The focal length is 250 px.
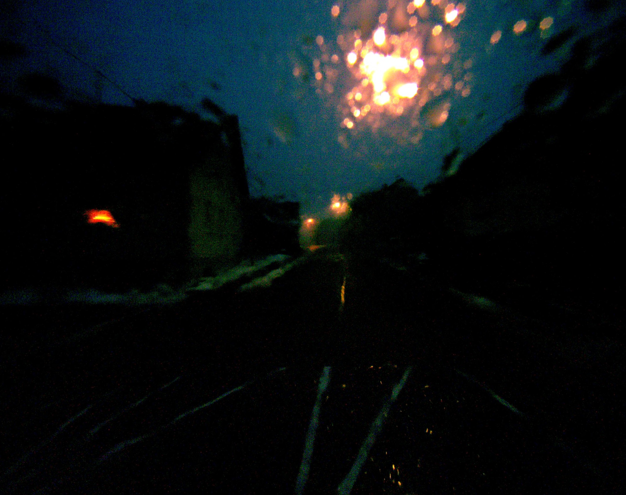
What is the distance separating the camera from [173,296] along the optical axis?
26.8 ft

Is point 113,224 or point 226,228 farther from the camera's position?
point 226,228

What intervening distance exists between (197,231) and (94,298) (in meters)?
3.87

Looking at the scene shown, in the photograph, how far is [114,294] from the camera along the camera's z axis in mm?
8483

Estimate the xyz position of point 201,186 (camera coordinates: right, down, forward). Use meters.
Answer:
(-4.58, -2.51, 10.38)

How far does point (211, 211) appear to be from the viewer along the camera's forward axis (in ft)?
39.3

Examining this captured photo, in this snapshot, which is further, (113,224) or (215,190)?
(215,190)

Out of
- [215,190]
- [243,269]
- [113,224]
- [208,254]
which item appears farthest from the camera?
[243,269]

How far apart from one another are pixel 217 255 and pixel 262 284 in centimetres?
456

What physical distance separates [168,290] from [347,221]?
146 ft

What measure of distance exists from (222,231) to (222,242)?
737 millimetres

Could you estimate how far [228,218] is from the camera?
14951 millimetres

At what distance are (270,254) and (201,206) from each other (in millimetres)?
10866

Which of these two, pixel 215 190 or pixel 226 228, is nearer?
pixel 215 190

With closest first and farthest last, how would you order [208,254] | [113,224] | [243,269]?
[113,224]
[208,254]
[243,269]

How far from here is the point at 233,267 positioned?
1533 centimetres

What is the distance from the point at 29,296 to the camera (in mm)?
7011

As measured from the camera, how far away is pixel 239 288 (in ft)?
30.9

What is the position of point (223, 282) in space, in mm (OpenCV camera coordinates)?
(-3542, 1400, 10083)

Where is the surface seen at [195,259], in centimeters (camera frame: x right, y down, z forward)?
(-456, 44, 987)

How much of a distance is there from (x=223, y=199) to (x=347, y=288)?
9092 millimetres

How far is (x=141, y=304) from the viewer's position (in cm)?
679

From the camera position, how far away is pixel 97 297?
23.1 feet
